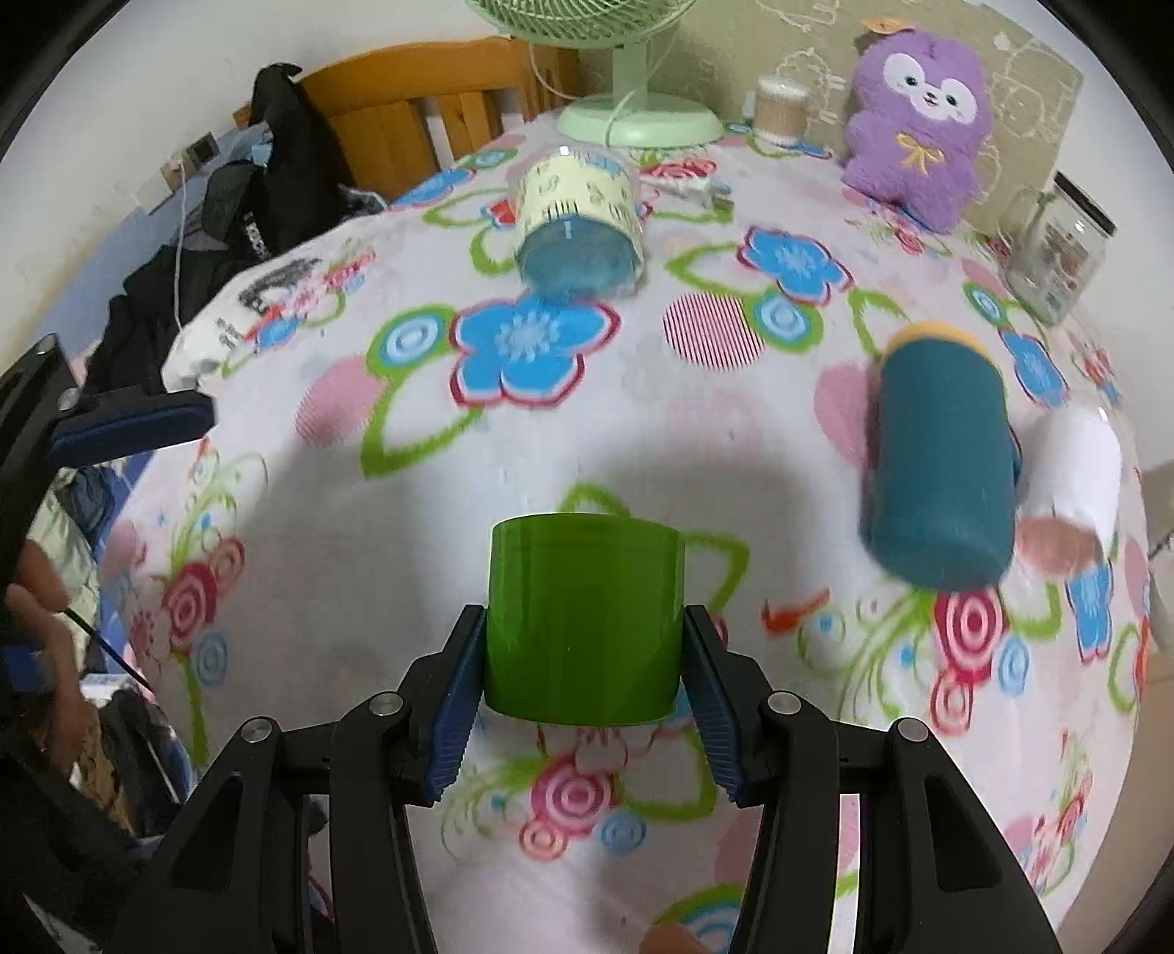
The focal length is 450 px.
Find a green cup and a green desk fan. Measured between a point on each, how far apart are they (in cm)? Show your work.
Green cup: at (585, 591), depth ≈ 9.4 cm
Green desk fan: at (650, 120), depth ≈ 31.2 cm
Offset across the image ≈ 38.6 cm
Depth offset = 31.2 - 9.4 = 21.8 cm
Total distance = √(offset across the image² + depth offset²) = √(38.6² + 21.8²) = 44.3 cm
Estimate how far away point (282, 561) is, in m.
0.176
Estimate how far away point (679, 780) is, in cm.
13.2
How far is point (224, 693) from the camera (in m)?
0.149
